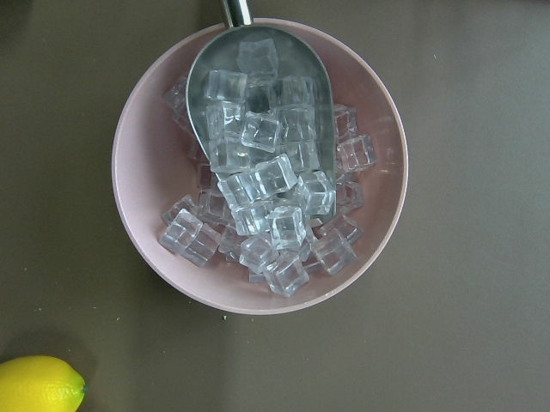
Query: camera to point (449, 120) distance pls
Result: Around 364 mm.
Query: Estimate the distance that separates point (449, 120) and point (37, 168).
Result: I'd say 383 mm.
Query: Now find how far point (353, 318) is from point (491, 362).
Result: It comes to 132 mm.
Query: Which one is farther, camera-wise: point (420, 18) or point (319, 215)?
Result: Point (420, 18) sits farther back.
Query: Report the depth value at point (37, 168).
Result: It's roughly 370 mm from the lens.
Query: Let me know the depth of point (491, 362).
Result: It's roughly 361 mm from the lens.
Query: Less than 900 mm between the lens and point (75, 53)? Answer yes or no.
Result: Yes
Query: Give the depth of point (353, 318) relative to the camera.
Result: Depth: 364 mm.
